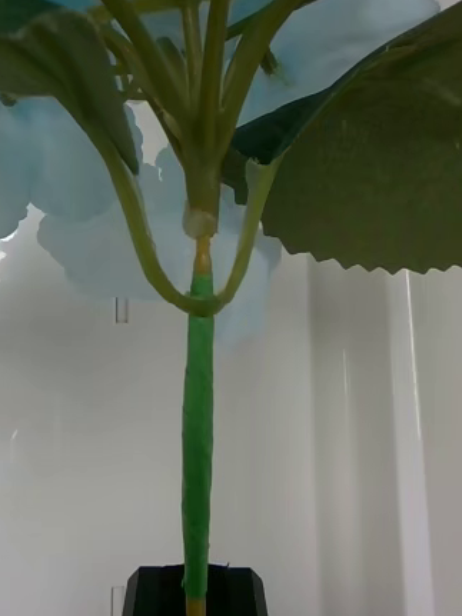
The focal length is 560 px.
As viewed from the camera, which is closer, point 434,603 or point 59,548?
point 59,548

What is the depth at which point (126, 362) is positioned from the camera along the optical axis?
232 mm

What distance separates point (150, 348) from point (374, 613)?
0.484 ft

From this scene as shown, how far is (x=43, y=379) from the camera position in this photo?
0.225 meters

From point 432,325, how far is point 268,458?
0.349 ft

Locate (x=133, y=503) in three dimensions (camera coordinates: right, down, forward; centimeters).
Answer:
(-3.9, 8.0, 22.6)

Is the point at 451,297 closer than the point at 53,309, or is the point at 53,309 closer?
the point at 53,309

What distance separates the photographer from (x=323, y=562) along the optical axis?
24.3 cm

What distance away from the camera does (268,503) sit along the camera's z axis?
241 mm

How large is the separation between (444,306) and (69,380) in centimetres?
18.3

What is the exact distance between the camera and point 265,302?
25.4cm

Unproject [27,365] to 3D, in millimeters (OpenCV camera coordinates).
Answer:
(-83, 23, 224)

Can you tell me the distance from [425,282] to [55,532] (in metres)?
0.205

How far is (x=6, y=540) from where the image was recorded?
0.211 m

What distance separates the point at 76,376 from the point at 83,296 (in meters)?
0.034

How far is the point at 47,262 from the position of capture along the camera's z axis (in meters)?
0.233

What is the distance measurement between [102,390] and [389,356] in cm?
13.3

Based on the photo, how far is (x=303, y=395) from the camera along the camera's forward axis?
0.831ft

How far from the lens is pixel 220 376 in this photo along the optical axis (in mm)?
245

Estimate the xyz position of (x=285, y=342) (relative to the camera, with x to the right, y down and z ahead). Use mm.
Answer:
(24, 16, 256)

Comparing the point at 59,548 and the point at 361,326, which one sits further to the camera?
the point at 361,326
